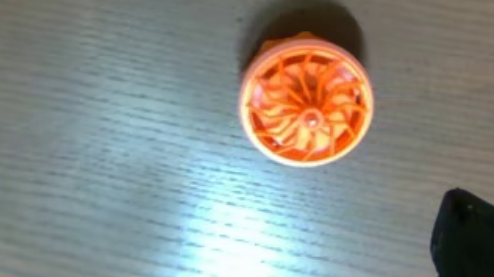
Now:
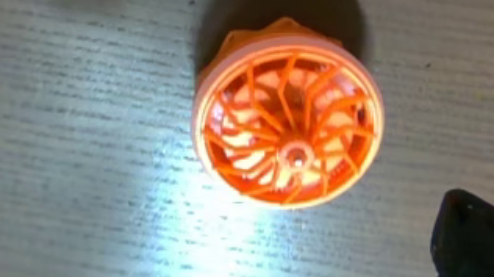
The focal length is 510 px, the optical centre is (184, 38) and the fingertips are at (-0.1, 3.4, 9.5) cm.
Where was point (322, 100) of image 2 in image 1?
[330, 85]
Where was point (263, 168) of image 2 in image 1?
[288, 132]
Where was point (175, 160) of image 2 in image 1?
[223, 137]
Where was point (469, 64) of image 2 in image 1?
[438, 70]
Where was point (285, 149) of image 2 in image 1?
[303, 113]
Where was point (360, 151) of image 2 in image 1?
[357, 122]
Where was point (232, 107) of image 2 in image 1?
[268, 88]
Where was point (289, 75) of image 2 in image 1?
[307, 66]
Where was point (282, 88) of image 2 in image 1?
[302, 75]
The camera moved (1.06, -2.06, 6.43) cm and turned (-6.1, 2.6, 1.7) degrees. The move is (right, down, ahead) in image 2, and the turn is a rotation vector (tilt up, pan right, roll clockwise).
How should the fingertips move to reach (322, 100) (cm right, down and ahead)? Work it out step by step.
In image 1: (330, 85)
Lens distortion: small
With the camera's turn undone = (330, 85) rotated by (6.1, -2.6, -1.7) degrees = (305, 26)
Parallax in y = 26 - 100 = -74 px
Pixels from centre = 26 - 38 = -12 px
Depth = (focal length * move down - pixels from centre * move ahead) / parallax = (510 * (-2.06) - (-12) * 6.43) / (-74) = (-1050.6 - (-77.16)) / (-74) = -973.44 / (-74) = 13.2 cm
Right of the camera = (x - centre x) * depth / focal length = (322 - 184) * 13.2 / 510 = 3.6 cm
Down from the camera = (y - centre y) * depth / focal length = (100 - 38) * 13.2 / 510 = 1.6 cm
From the fingertips = (right, down, depth) - fingertips = (3.6, 1.6, 13.2) - (-0.1, 3.4, 9.5) = (3.7, -1.8, 3.7) cm
Between the fingers? no
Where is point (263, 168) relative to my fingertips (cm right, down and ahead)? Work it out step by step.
In image 1: (288, 132)
Lens distortion: small
With the camera's turn undone = (288, 132) rotated by (6.1, -2.6, -1.7) degrees = (265, 73)
Parallax in y = 73 - 168 = -95 px
Pixels from centre = 73 - 38 = 35 px
Depth = (focal length * move down - pixels from centre * move ahead) / parallax = (510 * (-2.06) - 35 * 6.43) / (-95) = (-1050.6 - 225.05) / (-95) = -1275.65 / (-95) = 13.4 cm
Right of the camera = (x - centre x) * depth / focal length = (263 - 184) * 13.4 / 510 = 2.1 cm
Down from the camera = (y - centre y) * depth / focal length = (168 - 38) * 13.4 / 510 = 3.4 cm
From the fingertips = (right, down, depth) - fingertips = (2.1, 3.4, 13.4) - (-0.1, 3.4, 9.5) = (2.2, 0.0, 3.9) cm
Between the fingers? no
